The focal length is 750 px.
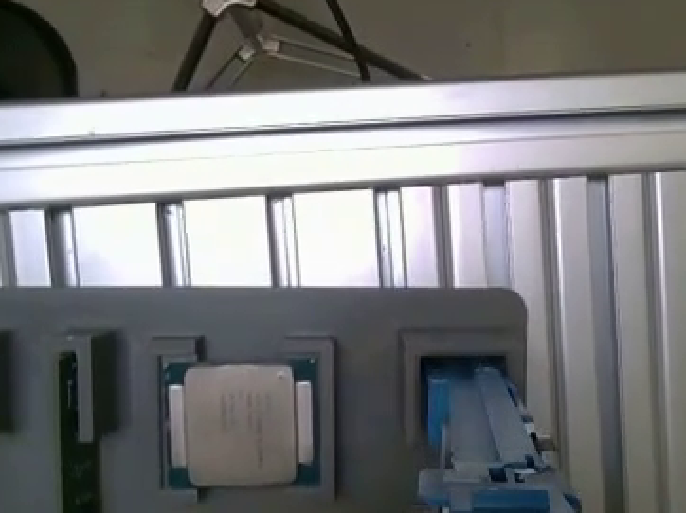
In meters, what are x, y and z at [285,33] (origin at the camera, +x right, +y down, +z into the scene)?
(-0.073, -0.290, 1.009)

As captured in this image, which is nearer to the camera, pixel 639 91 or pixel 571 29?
pixel 639 91

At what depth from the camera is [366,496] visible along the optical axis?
0.266 m

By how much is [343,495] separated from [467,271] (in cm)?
9.4

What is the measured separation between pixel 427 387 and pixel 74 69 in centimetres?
98.9

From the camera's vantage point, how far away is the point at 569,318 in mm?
281

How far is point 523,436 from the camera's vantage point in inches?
6.54

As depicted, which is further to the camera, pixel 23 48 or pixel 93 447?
pixel 23 48

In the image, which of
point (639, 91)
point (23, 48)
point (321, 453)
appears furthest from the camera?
point (23, 48)

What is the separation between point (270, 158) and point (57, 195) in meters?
0.077

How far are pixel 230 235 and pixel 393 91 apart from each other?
0.264ft

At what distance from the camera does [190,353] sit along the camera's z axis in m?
0.270

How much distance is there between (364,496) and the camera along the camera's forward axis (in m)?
0.266

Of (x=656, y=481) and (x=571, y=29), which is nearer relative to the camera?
(x=656, y=481)

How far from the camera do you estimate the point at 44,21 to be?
1.090 metres

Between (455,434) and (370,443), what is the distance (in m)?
0.095

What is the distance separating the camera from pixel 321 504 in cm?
26.8

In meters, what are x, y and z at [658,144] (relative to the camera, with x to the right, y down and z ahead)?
(0.122, -0.044, 0.283)

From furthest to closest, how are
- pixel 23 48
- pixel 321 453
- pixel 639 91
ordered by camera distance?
pixel 23 48
pixel 639 91
pixel 321 453

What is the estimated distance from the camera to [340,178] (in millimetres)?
283

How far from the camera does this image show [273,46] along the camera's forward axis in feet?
3.268

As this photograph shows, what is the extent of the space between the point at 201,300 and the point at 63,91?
88.8 cm

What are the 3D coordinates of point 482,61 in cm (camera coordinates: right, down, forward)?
(20.2, -28.1, 108.7)
